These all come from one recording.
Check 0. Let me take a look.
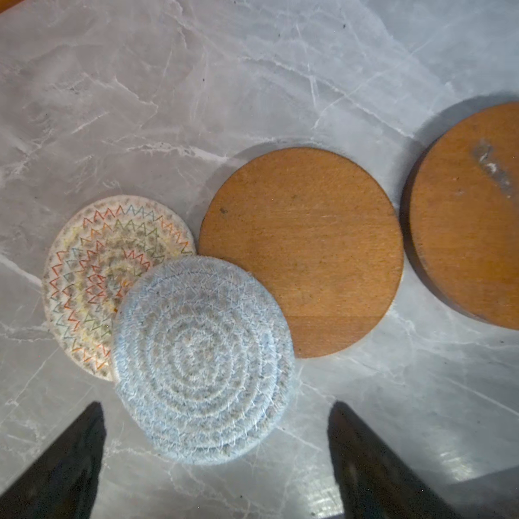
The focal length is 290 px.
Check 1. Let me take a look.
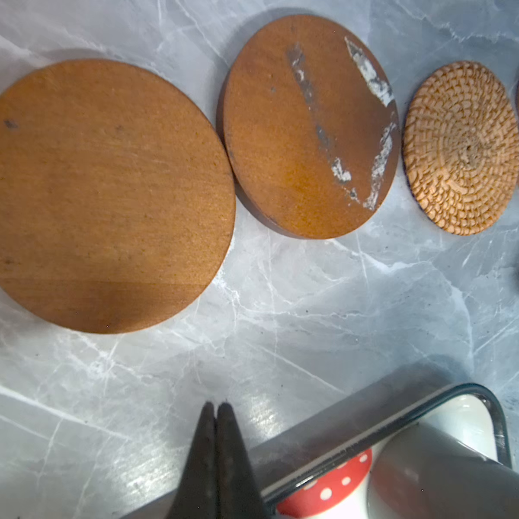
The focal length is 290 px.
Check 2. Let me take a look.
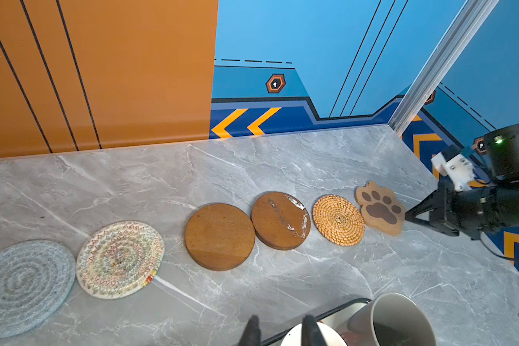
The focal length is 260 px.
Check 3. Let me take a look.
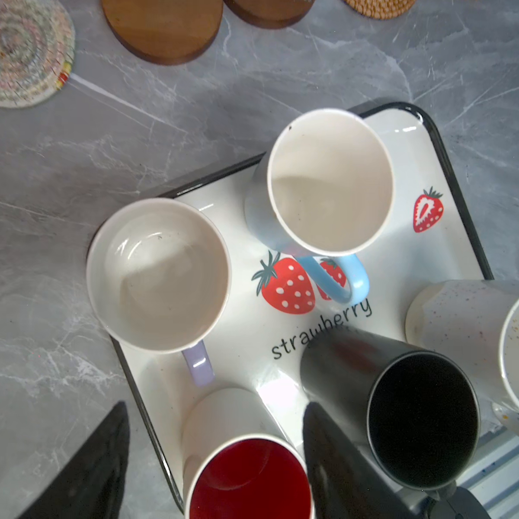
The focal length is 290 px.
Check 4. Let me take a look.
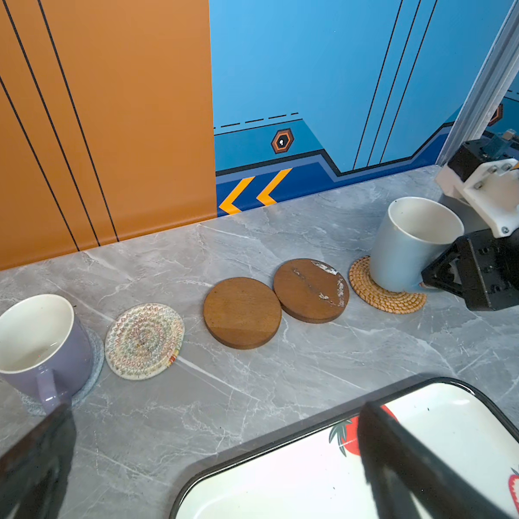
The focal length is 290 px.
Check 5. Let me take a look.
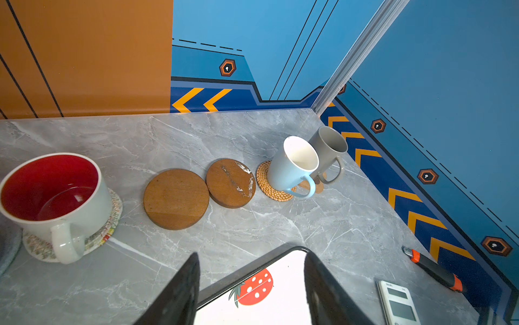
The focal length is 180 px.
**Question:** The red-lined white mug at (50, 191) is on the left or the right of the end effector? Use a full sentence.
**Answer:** For alignment with the red-lined white mug at (50, 191), the direction of travel is left.

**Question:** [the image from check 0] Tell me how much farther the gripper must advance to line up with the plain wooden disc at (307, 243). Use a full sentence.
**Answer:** Along the gripper's pointing direction, the plain wooden disc at (307, 243) lies ahead of the fingertips by 3.3 in.

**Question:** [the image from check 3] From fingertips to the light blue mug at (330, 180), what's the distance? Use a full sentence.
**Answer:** The distance separating the light blue mug at (330, 180) from the fingertips is 7.7 in.

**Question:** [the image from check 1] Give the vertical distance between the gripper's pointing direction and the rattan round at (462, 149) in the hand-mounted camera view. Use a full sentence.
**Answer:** In the wrist camera image, the vertical offset of the rattan round at (462, 149) from the gripper's pointing line is 2.4 in up.

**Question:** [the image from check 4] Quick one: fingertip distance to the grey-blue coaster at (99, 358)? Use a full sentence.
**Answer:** From the fingertips, the distance to the grey-blue coaster at (99, 358) comes to 12.7 in.

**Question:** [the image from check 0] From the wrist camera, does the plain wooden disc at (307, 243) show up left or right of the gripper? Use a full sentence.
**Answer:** The side of the gripper that the plain wooden disc at (307, 243) is on is the right.

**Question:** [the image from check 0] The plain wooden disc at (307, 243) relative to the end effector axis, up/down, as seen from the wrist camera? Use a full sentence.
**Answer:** Aligning the fingers with the plain wooden disc at (307, 243), as seen in the wrist camera, takes a vertical move of 0.8 in up.

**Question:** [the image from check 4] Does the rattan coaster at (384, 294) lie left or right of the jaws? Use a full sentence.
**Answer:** To line up with the rattan coaster at (384, 294), the gripper must shift right.

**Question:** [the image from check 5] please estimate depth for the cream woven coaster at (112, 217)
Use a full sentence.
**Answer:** Judging by eye, the cream woven coaster at (112, 217) is 11.0 in from the camera.

